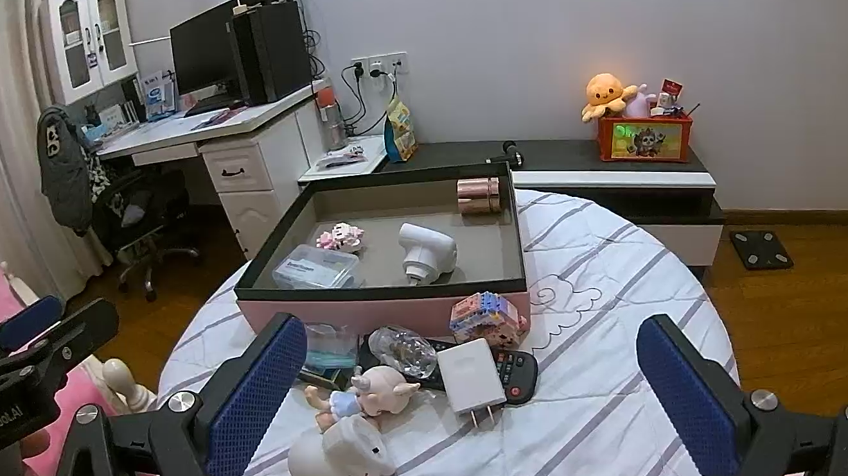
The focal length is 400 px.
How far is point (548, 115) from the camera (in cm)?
147.1
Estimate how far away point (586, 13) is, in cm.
125.5
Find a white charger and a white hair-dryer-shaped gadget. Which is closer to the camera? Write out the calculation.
White charger: pixel (468, 366), depth: about 26.7 cm
White hair-dryer-shaped gadget: pixel (432, 253), depth: about 37.8 cm
Compare the depths: 26.7 < 37.8
Closer to the camera: white charger
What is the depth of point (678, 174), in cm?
116.1
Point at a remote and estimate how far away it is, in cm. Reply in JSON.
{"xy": [517, 366], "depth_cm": 28.9}
